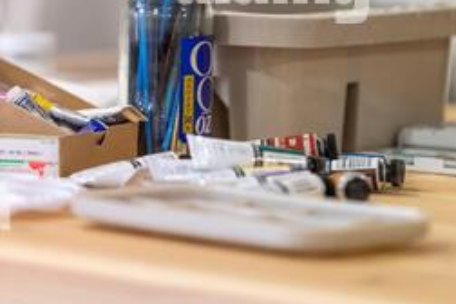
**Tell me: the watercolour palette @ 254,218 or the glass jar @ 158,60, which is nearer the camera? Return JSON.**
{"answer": "watercolour palette"}

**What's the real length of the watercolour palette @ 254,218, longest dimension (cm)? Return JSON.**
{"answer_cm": 21.2}

